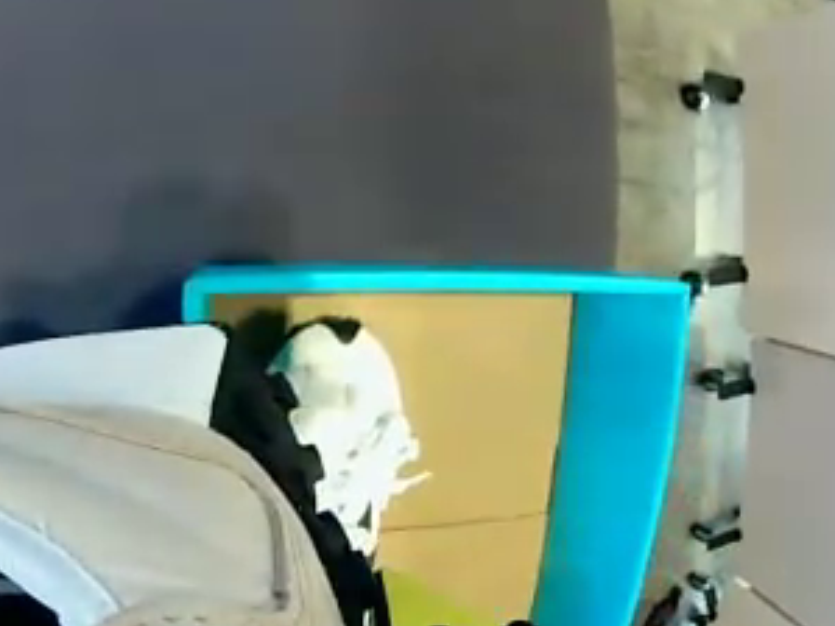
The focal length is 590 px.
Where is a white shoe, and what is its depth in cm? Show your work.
Position in the image: (339, 373)
Opposite edges: (318, 325), (382, 516)
Size in pixels = √((382 - 318)² + (516 - 325)²) = 201 px
Actual size ≈ 12.7 cm
Depth = focal length × actual size / size in pixels = 590 × 12.7 / 201 = 37.3 cm
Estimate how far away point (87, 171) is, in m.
0.379
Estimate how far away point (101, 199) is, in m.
0.385
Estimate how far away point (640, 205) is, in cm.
128.8
